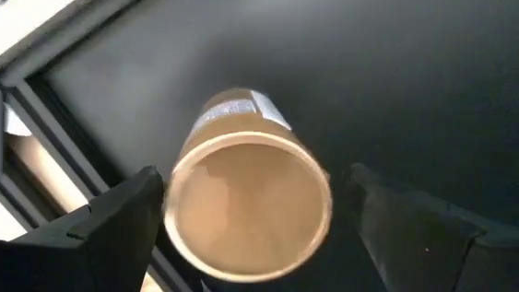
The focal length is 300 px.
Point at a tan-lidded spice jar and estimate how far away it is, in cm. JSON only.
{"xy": [247, 200], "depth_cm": 11.2}
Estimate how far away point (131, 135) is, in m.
0.217
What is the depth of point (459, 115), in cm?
21.0
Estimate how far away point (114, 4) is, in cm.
17.7
